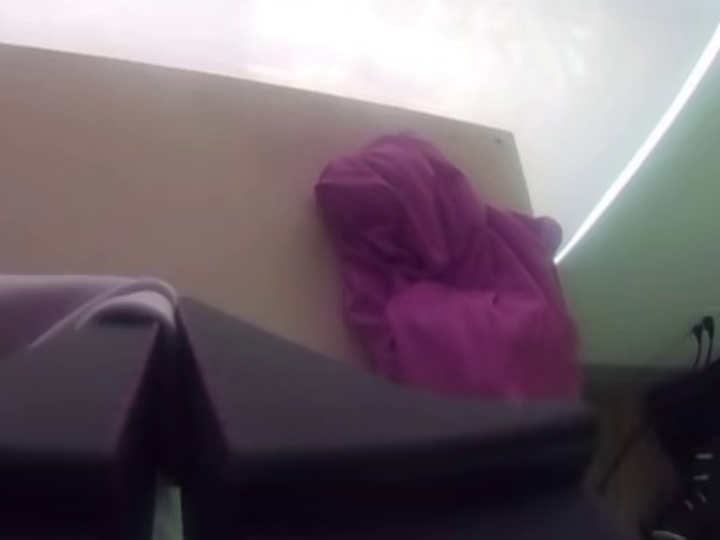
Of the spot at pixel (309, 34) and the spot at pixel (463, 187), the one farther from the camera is the spot at pixel (309, 34).
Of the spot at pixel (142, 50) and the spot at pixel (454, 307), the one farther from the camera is the spot at pixel (142, 50).
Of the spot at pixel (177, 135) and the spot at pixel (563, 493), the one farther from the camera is the spot at pixel (177, 135).
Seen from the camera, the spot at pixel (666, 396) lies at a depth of 1504 mm.
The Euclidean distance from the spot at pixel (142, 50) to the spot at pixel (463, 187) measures 467 mm.
